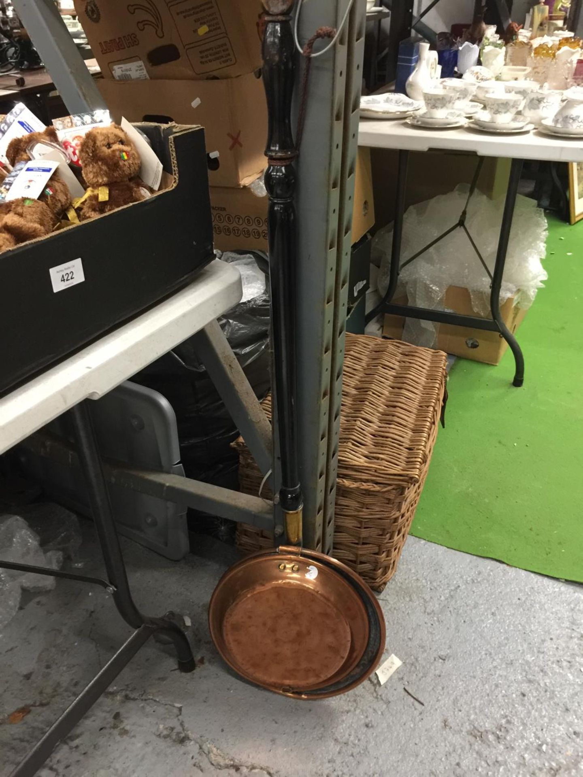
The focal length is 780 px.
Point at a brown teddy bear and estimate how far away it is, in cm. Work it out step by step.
Location: (109, 171)
Edges: (108, 212), (112, 124)
Size in pixels = √((112 - 108)² + (212 - 124)²) = 88 px
True size ≈ 12.4 cm
Distance from the camera = focal length · true size / size in pixels = 780 · 12.4 / 88 = 109.9 cm
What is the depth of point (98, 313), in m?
1.055
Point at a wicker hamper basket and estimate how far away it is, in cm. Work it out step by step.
Location: (373, 453)
Edges: (338, 558), (408, 343)
Size in pixels = √((408 - 338)² + (558 - 343)²) = 226 px
True size ≈ 46.4 cm
Distance from the camera = focal length · true size / size in pixels = 780 · 46.4 / 226 = 160.1 cm
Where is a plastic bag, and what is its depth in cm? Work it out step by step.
Location: (197, 385)
Edges: (197, 529), (256, 254)
Size in pixels = √((256 - 197)² + (529 - 254)²) = 281 px
True size ≈ 61.1 cm
Distance from the camera = focal length · true size / size in pixels = 780 · 61.1 / 281 = 169.6 cm
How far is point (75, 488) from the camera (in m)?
1.769
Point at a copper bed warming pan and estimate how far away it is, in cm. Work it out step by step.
Location: (290, 587)
Edges: (273, 0), (301, 696)
Size in pixels = √((301 - 273)² + (696 - 0)²) = 697 px
True size ≈ 120.8 cm
Distance from the camera = focal length · true size / size in pixels = 780 · 120.8 / 697 = 135.2 cm
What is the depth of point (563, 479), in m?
1.902
